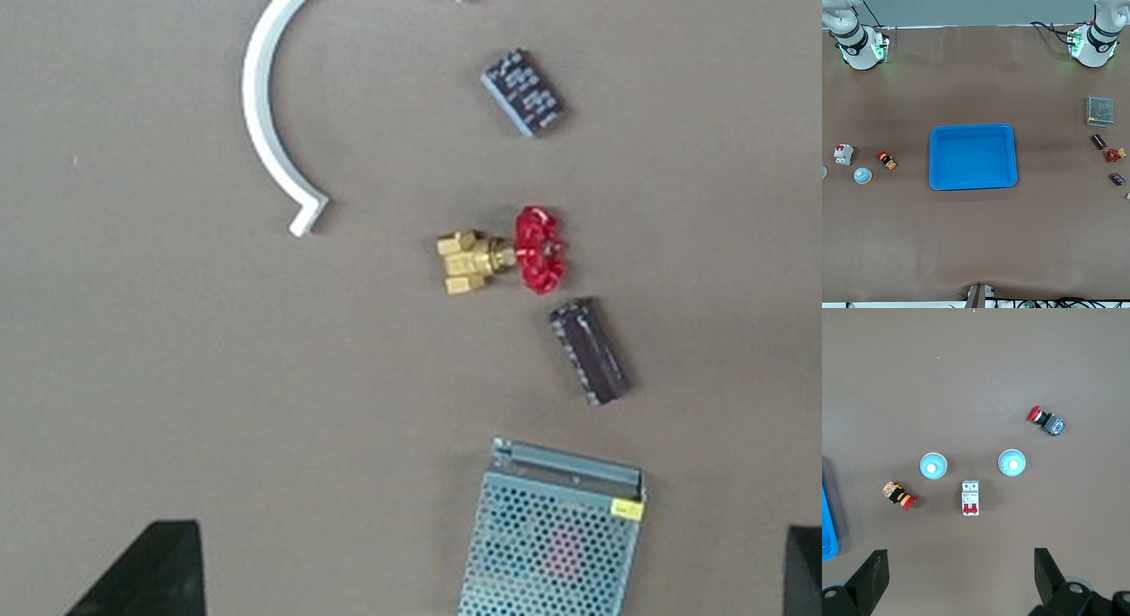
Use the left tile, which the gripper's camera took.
Query: How far must the end effector move forward until its tips are level with the capacitor @ [591, 352]?
A: 30 inches
B: 17 inches
Result: B
Query: Right or left: which way to slide the gripper toward the capacitor @ [591, 352]?
A: left
B: right
Result: B
